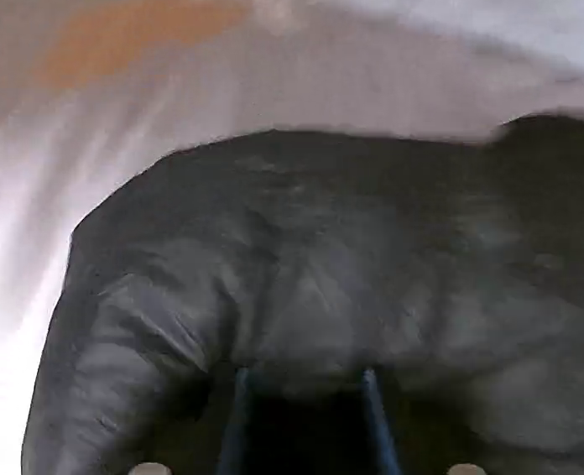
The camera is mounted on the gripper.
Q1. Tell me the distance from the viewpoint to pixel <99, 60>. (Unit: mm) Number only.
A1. 290

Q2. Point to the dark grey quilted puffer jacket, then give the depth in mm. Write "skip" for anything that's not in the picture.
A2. <513, 290>, 135 mm

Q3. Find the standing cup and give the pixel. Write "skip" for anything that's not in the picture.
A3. skip

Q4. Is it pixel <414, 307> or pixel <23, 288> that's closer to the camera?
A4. pixel <414, 307>

